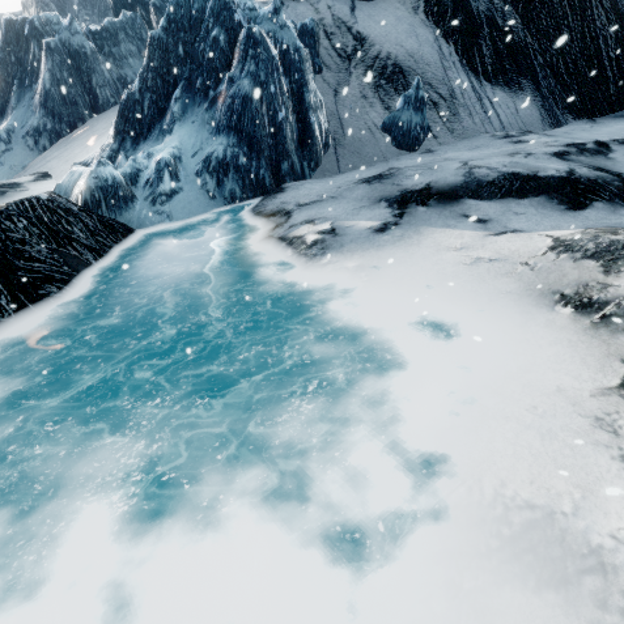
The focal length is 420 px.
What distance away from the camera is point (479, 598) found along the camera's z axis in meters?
2.30

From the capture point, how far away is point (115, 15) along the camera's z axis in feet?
87.8

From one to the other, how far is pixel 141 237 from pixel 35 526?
24.9 ft

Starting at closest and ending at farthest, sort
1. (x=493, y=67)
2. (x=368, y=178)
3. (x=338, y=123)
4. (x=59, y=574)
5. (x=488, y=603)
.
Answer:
(x=488, y=603), (x=59, y=574), (x=368, y=178), (x=338, y=123), (x=493, y=67)

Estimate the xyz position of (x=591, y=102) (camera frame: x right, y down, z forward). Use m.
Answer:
(10.52, -7.85, 15.14)

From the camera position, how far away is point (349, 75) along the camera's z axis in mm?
15163

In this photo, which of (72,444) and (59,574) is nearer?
(59,574)

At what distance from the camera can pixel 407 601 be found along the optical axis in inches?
94.4

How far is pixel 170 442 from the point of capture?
3960 millimetres

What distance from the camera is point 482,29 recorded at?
606 inches

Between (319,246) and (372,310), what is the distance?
227 centimetres

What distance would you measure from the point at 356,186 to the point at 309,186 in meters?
1.80

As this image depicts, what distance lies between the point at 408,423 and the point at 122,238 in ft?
27.0

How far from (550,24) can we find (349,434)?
19001 mm

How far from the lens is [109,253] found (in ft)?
28.6

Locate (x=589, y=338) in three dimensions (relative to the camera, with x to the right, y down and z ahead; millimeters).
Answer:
(2700, 256, 3946)

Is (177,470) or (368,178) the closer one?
(177,470)

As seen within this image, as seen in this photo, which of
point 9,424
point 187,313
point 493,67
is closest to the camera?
point 9,424

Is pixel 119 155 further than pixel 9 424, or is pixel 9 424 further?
pixel 119 155

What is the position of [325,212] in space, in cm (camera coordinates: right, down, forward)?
(30, -210, 883)

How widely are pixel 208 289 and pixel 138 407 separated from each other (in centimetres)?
291

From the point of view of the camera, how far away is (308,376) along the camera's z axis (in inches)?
178

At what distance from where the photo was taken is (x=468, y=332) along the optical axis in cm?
455
